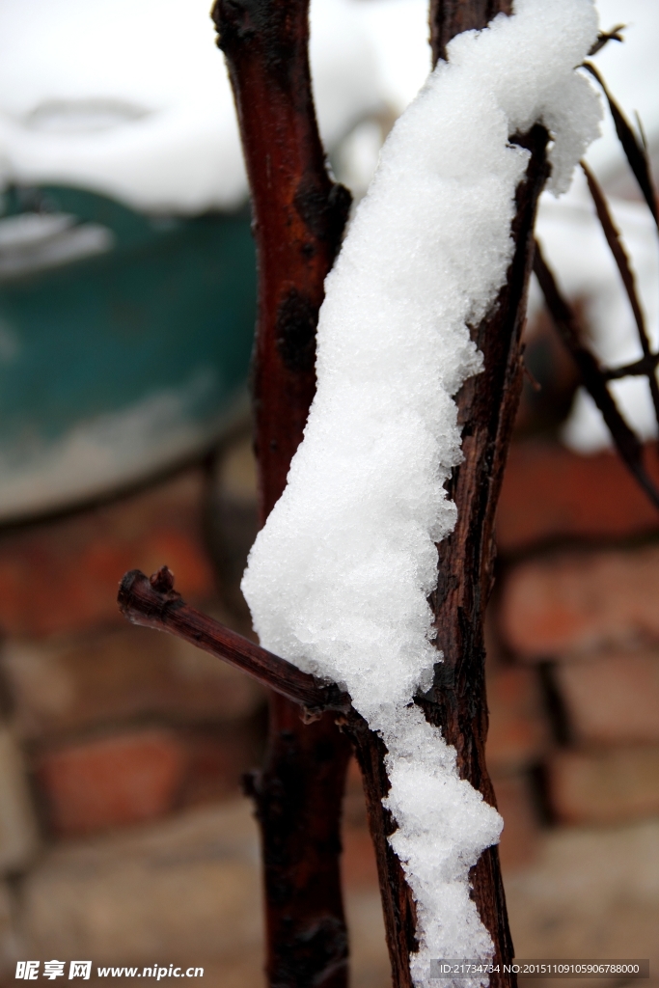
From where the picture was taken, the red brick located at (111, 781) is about 29.4 inches away.
